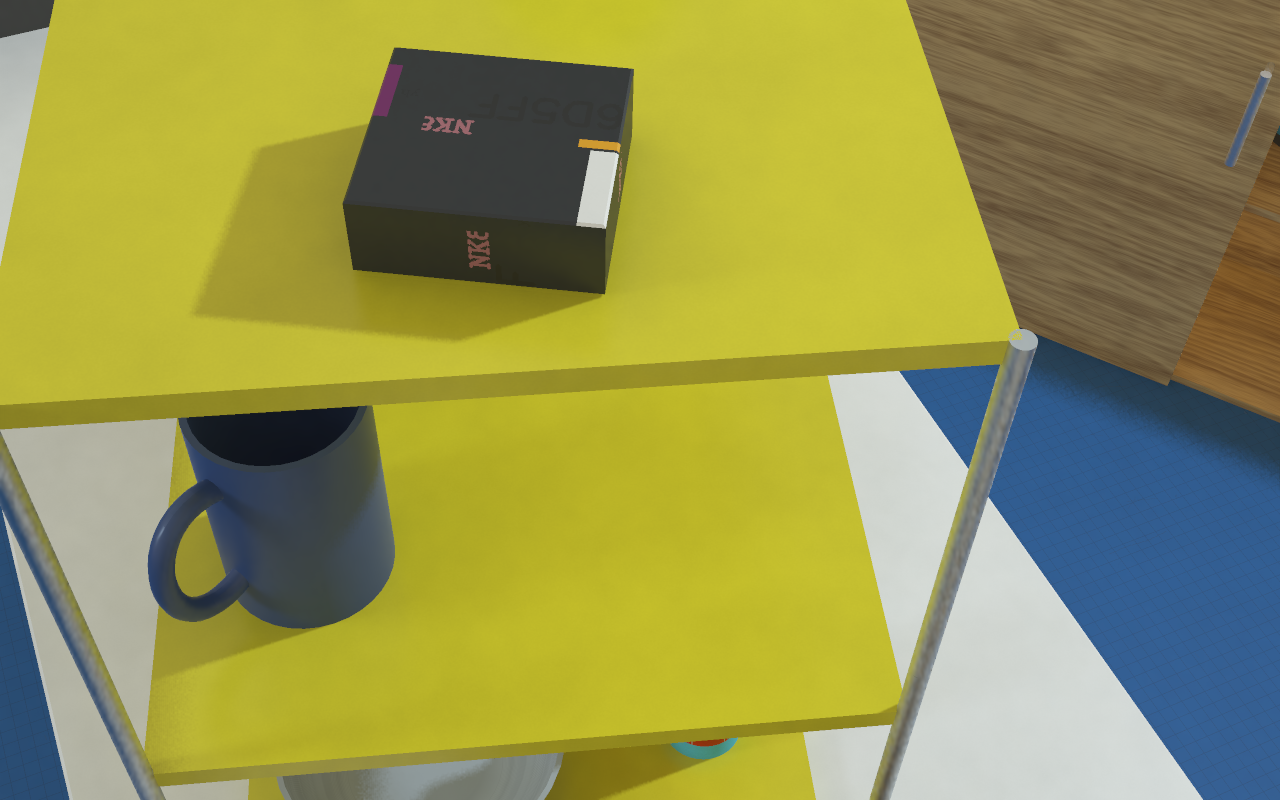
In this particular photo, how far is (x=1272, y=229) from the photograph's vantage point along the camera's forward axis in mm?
1968

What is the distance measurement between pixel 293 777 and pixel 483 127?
0.468 m

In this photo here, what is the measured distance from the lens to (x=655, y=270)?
1.617 ft

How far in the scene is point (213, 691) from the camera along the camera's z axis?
649 millimetres

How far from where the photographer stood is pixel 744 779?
876mm

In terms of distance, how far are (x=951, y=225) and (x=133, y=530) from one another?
2.101 ft

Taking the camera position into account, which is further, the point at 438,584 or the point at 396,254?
the point at 438,584

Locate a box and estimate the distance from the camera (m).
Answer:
[492,171], 0.477 m

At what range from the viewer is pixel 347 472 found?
609 millimetres

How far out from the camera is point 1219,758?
1.594 meters

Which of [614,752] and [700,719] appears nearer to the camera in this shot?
[700,719]

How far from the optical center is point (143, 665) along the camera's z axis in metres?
0.924

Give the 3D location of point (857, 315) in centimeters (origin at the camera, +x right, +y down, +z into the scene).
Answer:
(6.5, -2.5, 48.3)

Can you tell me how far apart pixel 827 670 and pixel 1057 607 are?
349 millimetres

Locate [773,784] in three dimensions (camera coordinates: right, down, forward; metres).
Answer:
(0.073, 0.209, 0.874)

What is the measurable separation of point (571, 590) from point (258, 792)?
0.282m

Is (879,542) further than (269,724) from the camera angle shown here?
Yes

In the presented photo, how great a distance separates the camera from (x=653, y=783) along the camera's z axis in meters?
0.873
